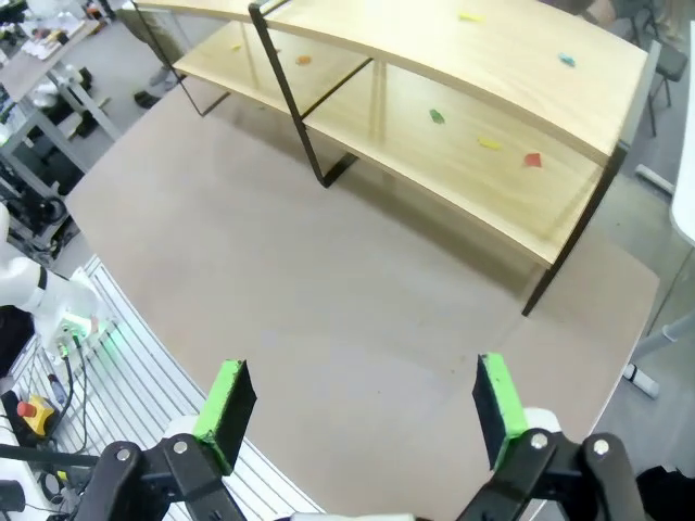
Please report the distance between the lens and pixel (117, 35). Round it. Depth: 302 cm.
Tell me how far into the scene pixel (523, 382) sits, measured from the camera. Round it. Looks like 49 cm.
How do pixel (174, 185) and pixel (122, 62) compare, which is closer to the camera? Pixel (174, 185), by the look of it.
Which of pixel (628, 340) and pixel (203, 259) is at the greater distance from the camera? Pixel (203, 259) is more distant.
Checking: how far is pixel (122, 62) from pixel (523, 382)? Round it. Close to 362 cm.
